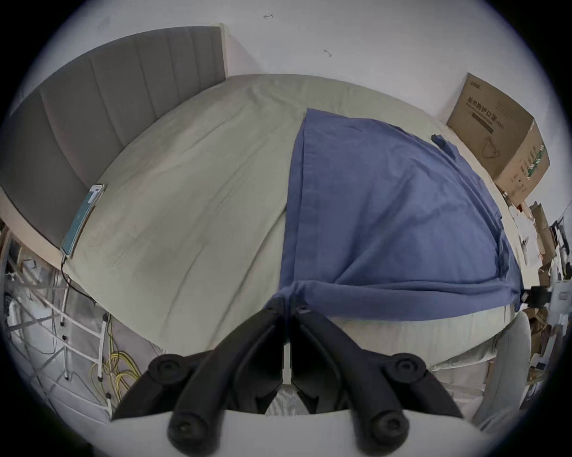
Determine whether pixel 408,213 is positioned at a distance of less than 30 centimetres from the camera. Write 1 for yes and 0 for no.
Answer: 1
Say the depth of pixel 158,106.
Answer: 35.9 centimetres
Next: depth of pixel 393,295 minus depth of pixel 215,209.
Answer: -6.4 centimetres
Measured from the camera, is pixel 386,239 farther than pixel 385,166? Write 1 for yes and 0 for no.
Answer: 0
